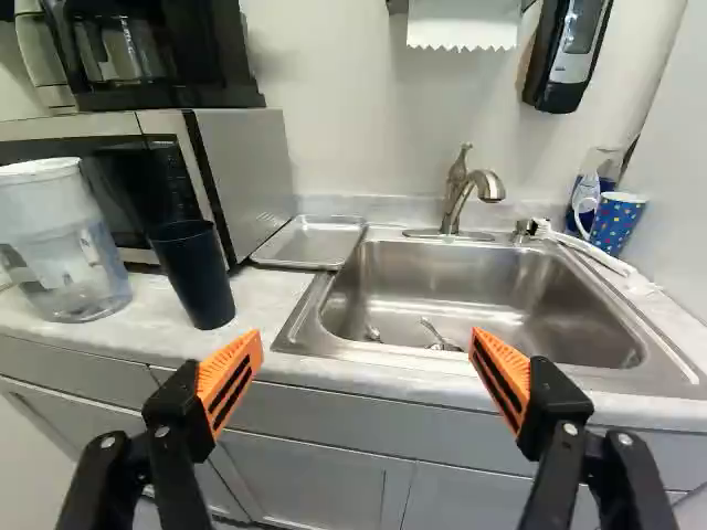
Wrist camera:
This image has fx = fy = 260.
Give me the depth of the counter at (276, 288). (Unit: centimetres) 54.1
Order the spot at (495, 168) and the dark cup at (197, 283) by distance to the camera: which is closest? dark cup at (197, 283)
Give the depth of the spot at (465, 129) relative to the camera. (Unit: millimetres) 718
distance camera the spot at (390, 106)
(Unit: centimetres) 71.6
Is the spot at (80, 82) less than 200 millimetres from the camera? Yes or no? No
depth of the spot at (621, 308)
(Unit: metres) 0.475
